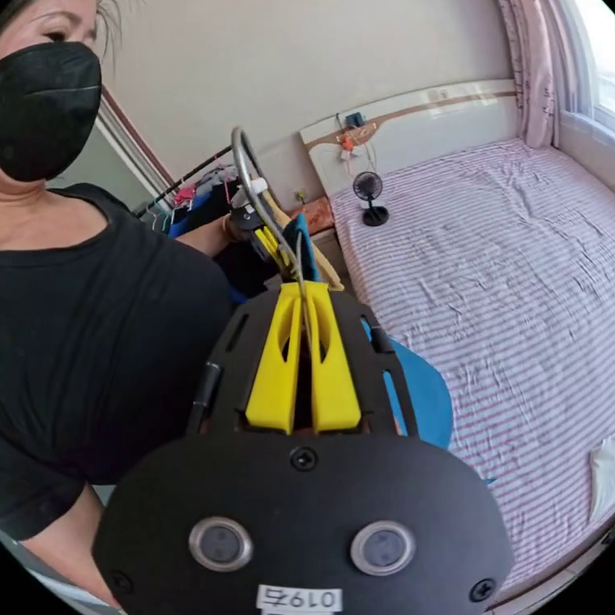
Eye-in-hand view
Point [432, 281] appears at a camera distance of 870 mm.
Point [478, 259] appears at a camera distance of 809 mm.
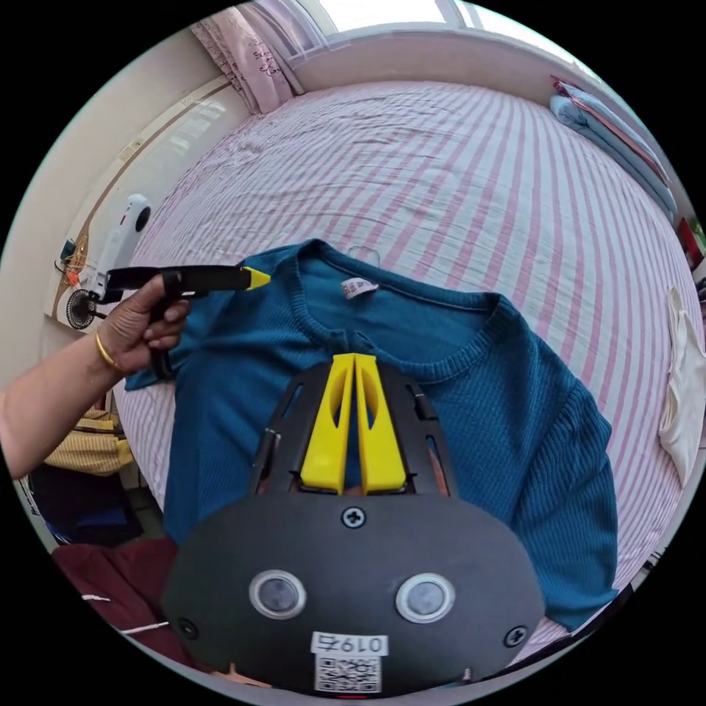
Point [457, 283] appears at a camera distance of 174 mm.
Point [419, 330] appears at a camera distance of 173 mm.
